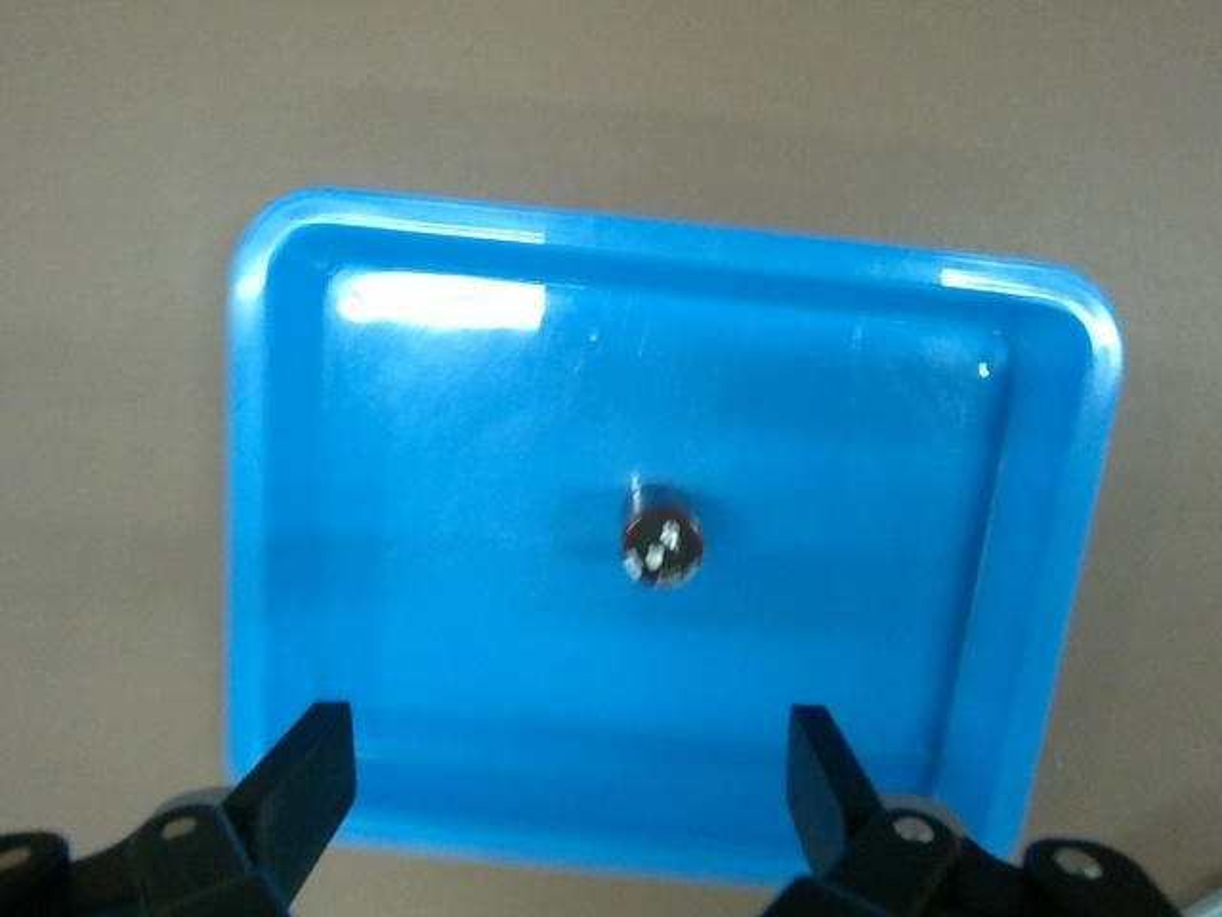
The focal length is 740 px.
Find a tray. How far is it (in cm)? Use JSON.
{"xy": [289, 480], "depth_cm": 30.0}
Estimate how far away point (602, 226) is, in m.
0.27
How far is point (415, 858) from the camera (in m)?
0.34
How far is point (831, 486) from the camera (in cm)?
31.3
